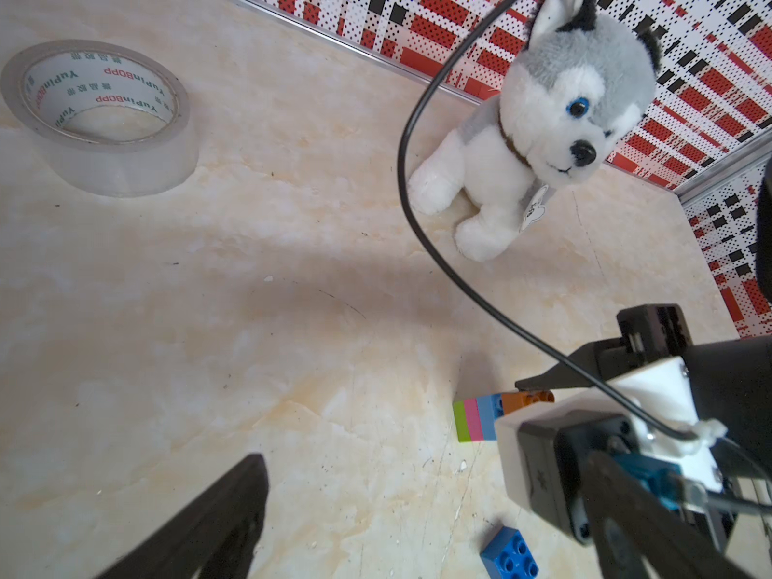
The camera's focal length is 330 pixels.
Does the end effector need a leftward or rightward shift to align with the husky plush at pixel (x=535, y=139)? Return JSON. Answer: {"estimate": "right"}
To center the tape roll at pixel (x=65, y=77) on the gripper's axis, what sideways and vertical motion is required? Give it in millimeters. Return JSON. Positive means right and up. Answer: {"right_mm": -255, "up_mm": 108}
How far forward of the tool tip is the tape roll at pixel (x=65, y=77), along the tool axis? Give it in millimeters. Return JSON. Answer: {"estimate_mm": 208}
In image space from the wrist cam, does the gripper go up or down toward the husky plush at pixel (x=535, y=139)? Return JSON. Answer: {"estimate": "up"}
